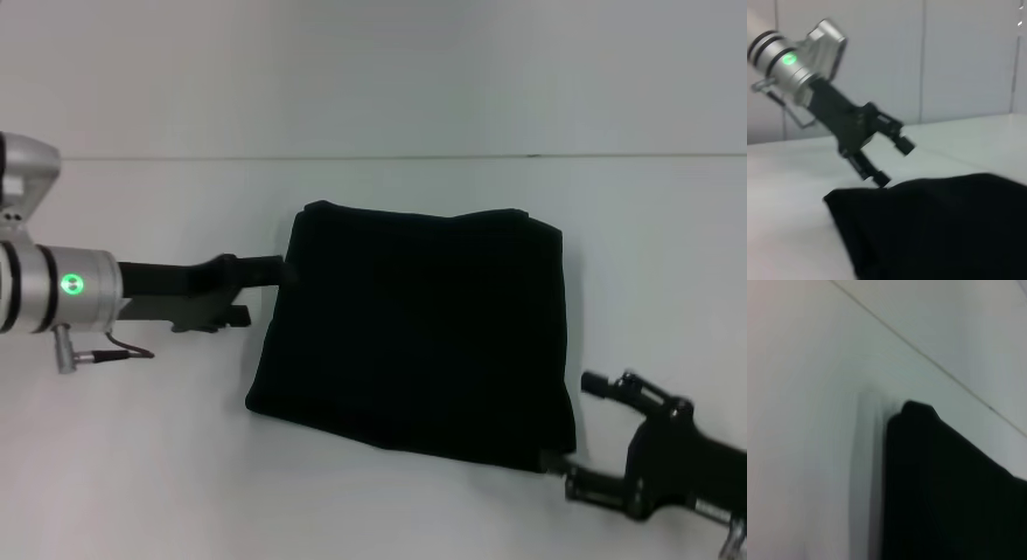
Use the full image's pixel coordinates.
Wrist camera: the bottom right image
**Question:** At what distance from the camera does the point at 841,324 appear, in inches?
**Answer:** 11 inches

**Question:** what is distance of the point at 876,324 to the camera
(in inches)
**Answer:** 13 inches

**Question:** Which one is more in the foreground, the point at 759,325 or the point at 1010,307?
**Answer:** the point at 759,325

**Question:** Which is closer to where the photo was taken from, the point at 1026,418 or the point at 808,360?
**Answer:** the point at 808,360

**Question:** how far the point at 991,288 from the point at 1026,418
(in inches)
**Answer:** 11 inches

